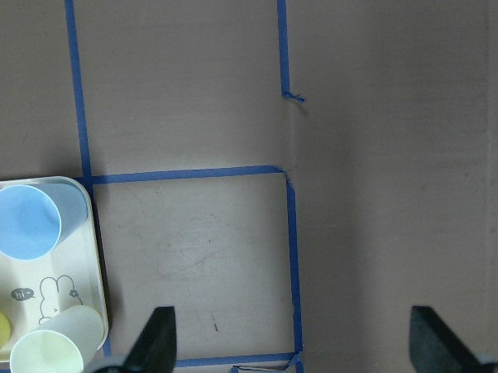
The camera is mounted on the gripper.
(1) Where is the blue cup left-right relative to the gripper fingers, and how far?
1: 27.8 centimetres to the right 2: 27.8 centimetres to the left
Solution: 2
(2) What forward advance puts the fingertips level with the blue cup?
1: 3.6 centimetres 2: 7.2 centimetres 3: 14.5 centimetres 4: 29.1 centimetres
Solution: 4
